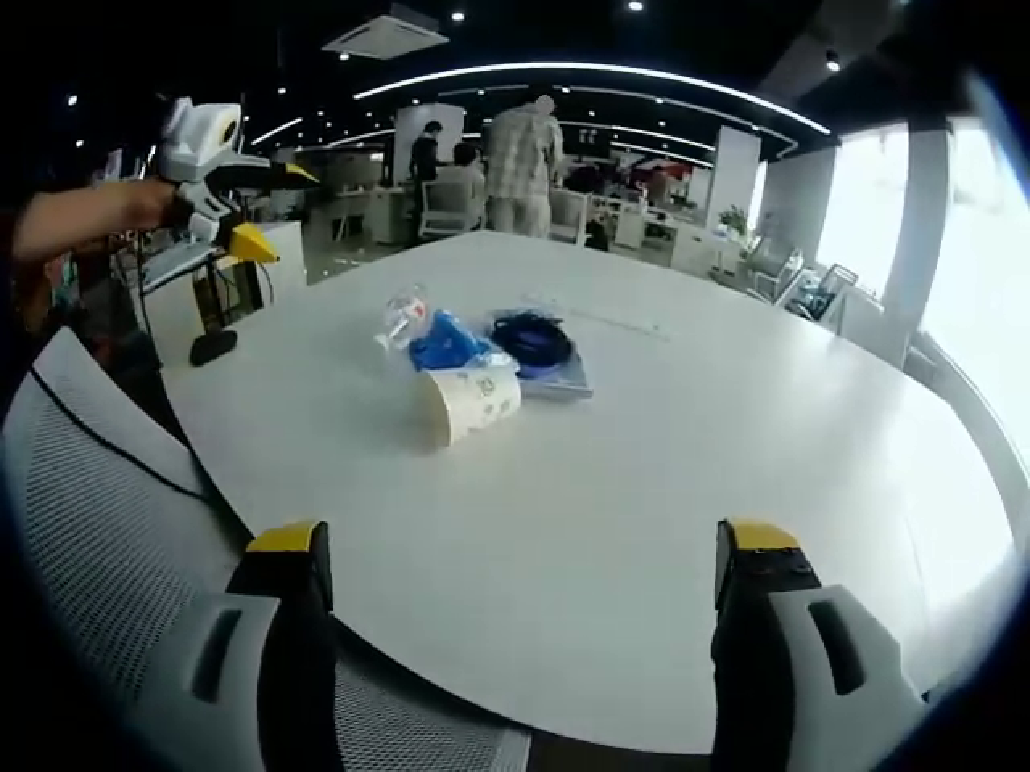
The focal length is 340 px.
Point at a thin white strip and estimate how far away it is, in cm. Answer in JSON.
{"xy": [628, 145], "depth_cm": 462.9}
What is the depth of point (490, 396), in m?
0.307
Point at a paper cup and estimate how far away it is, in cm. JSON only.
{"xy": [470, 398], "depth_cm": 29.4}
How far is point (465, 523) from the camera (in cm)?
24.2
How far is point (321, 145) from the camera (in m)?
4.187
